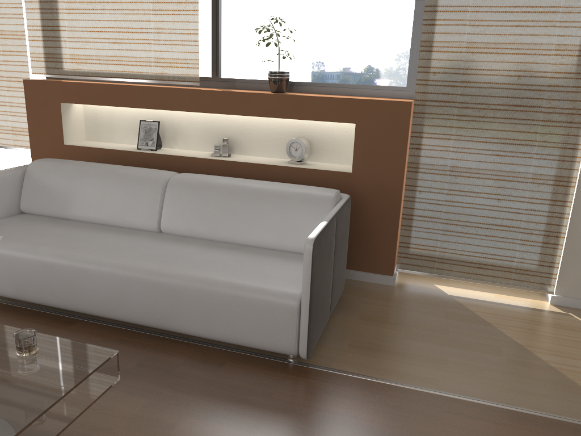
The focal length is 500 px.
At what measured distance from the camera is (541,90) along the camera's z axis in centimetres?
289

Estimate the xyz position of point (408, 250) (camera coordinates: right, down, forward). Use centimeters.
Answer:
(79, 22, 337)

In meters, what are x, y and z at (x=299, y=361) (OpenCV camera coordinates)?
(0.05, 0.70, 2.44)

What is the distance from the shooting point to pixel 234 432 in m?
1.95

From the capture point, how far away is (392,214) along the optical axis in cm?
326

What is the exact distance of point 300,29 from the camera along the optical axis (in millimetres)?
3462

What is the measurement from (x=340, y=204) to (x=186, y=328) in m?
1.04

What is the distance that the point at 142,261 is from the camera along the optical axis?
2.58 meters

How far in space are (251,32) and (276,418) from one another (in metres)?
2.62

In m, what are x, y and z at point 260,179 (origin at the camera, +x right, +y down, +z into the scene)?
(-0.21, -0.27, 3.46)

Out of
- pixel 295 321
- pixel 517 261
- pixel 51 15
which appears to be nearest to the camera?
pixel 295 321

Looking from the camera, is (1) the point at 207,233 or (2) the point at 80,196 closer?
(1) the point at 207,233

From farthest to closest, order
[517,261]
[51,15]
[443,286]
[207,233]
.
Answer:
1. [51,15]
2. [443,286]
3. [517,261]
4. [207,233]

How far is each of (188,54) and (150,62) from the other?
0.31m

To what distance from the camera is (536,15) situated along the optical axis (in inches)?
110

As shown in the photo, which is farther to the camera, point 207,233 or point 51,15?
point 51,15

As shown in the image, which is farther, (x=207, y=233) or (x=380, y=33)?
(x=380, y=33)

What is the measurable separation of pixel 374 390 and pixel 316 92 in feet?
6.81

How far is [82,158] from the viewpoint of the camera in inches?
152

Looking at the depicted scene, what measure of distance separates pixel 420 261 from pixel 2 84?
11.4 feet

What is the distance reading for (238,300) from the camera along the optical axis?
236cm

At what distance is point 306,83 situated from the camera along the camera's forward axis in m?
3.52

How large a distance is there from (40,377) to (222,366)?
852 mm
